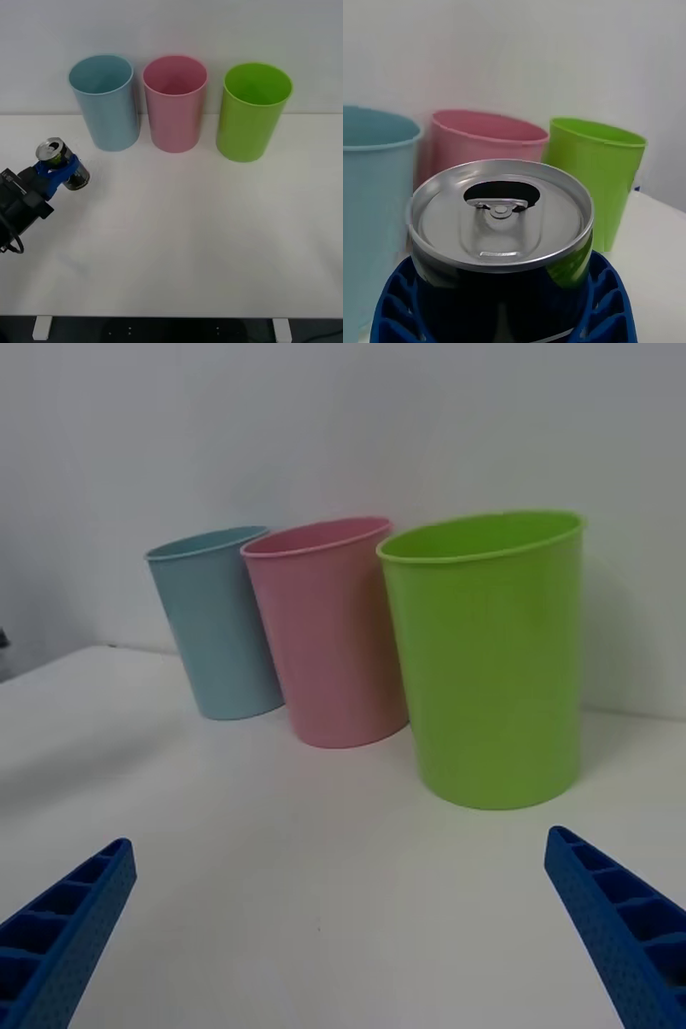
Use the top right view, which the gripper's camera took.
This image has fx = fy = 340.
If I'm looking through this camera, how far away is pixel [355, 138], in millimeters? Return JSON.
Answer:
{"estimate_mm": 412}
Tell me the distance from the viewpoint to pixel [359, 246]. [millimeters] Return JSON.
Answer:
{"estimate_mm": 322}
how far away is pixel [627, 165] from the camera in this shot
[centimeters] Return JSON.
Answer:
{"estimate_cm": 51}
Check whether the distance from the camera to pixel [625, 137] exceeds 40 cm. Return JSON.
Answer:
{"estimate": true}
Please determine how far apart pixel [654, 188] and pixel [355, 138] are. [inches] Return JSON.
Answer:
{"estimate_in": 37}
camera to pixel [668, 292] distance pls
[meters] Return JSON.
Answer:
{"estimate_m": 0.56}
